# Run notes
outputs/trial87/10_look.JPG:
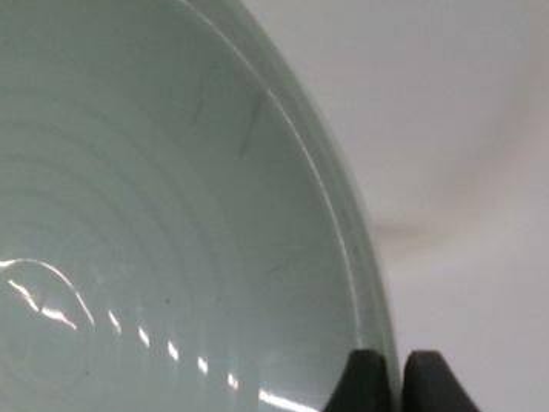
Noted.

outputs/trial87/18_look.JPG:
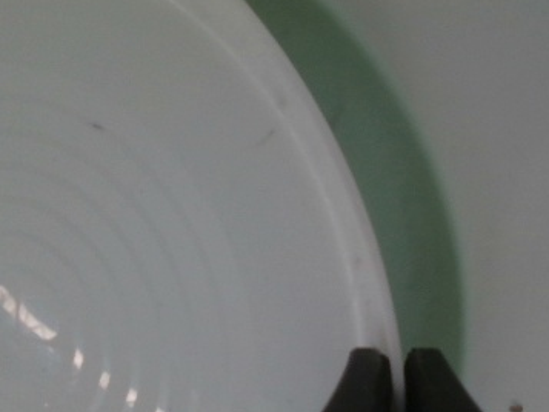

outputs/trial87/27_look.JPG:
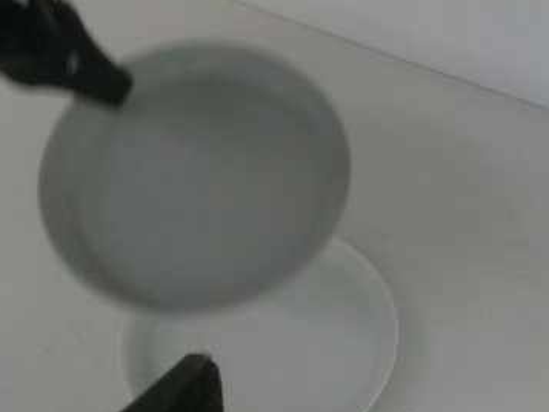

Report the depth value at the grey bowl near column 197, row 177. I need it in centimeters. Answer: 45.3
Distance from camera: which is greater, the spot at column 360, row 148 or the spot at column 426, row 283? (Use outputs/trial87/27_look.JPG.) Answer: spot at column 360, row 148
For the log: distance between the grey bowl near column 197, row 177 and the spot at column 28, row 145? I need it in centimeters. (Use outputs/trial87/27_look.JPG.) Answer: 27.4
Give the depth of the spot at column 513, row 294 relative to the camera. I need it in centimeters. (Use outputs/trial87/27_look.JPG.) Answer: 50.5
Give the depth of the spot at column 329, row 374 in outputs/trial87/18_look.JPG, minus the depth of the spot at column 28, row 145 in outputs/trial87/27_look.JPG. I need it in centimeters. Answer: -52.0
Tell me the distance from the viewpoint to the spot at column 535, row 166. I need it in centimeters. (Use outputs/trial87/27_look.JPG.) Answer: 58.7
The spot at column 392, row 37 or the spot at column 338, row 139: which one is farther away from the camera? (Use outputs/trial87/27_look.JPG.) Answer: spot at column 392, row 37
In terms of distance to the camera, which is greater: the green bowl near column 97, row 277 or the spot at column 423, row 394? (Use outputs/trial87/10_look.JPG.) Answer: green bowl near column 97, row 277
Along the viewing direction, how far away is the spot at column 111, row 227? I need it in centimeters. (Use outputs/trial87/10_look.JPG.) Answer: 14.8
